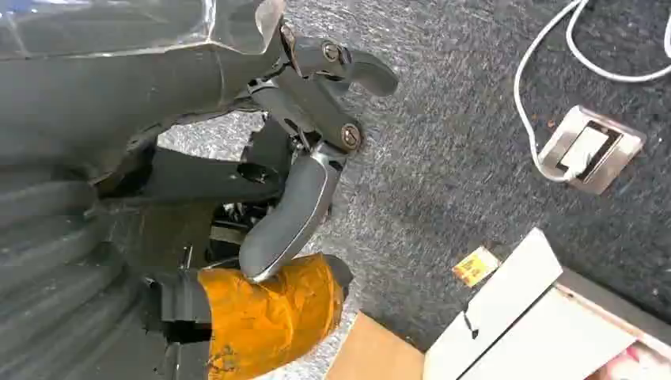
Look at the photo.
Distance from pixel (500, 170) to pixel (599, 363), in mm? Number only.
330

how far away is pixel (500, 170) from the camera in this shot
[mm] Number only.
618

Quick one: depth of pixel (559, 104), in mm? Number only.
556

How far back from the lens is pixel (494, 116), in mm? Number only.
596

